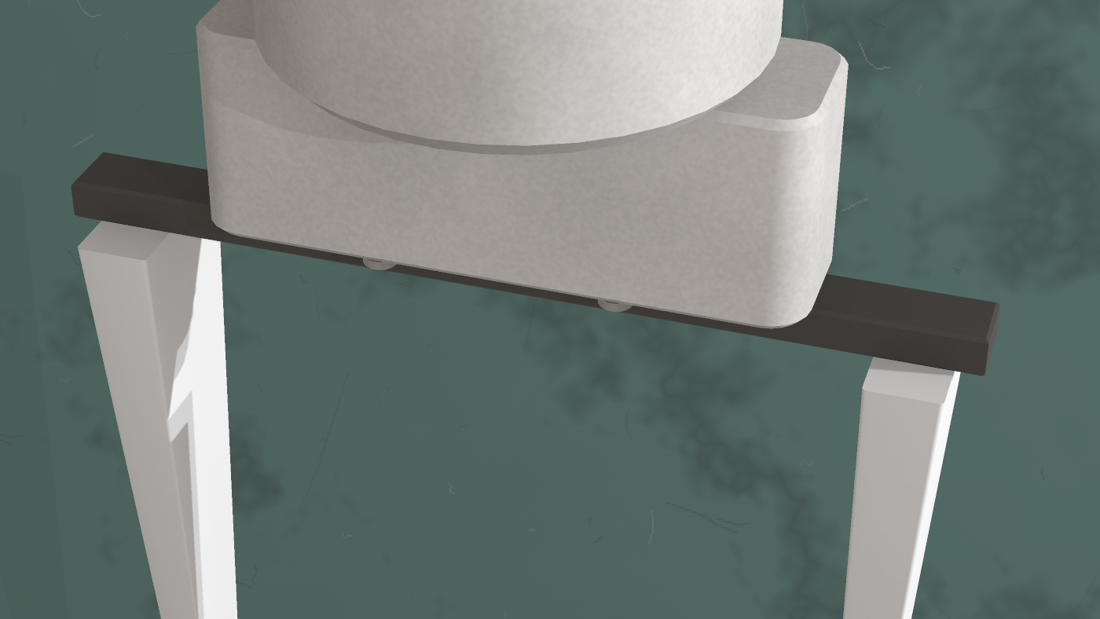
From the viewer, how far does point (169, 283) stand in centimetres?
34.8

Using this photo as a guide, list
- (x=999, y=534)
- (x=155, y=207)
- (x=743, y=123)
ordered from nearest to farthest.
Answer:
(x=743, y=123) → (x=155, y=207) → (x=999, y=534)

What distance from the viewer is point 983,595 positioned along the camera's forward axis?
2.558ft

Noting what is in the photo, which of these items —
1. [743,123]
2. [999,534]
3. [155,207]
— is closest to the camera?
[743,123]

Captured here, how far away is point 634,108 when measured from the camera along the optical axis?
11.25 inches

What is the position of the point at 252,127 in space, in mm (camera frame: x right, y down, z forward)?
(-40, -25, 321)

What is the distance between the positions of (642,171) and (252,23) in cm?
5.7

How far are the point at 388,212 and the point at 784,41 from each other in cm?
5.8

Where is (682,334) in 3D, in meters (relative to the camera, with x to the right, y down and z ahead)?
(0.044, 0.008, 0.786)

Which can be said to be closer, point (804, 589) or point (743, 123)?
point (743, 123)

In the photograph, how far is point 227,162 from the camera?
32.5 cm

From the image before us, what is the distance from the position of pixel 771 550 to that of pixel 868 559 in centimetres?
47.0

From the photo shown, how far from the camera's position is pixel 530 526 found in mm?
820

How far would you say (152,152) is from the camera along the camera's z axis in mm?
824

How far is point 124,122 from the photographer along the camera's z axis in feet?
2.703

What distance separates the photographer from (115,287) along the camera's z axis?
343mm

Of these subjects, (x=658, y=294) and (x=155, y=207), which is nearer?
(x=658, y=294)

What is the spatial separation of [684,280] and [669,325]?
1.556 ft

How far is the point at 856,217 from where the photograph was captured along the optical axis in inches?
29.85

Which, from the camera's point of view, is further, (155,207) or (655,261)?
(155,207)

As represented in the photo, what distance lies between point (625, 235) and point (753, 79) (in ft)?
0.091

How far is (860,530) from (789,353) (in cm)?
45.1

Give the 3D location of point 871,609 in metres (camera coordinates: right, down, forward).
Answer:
(0.045, 0.042, 0.335)
